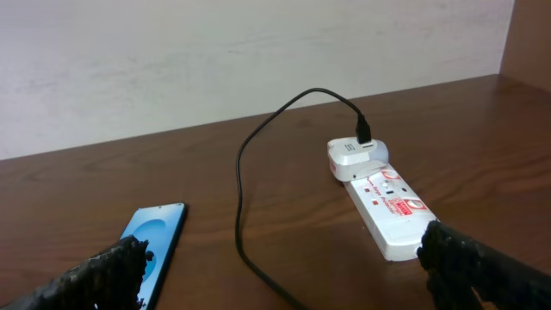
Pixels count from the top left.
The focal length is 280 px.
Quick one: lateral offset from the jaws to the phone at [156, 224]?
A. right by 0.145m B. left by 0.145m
B. left by 0.145m
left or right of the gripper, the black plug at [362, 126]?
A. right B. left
A. right
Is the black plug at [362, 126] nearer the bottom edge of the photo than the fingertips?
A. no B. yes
A. no
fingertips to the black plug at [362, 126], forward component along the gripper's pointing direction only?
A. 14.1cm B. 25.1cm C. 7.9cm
B. 25.1cm
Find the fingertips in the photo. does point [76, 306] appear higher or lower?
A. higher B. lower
B. lower
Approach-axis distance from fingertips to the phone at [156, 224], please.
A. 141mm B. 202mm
B. 202mm
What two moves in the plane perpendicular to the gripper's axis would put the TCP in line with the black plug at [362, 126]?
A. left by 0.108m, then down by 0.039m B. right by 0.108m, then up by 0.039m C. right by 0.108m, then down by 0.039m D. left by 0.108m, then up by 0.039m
C. right by 0.108m, then down by 0.039m
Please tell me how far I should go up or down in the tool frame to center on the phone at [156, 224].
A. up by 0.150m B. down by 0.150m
B. down by 0.150m
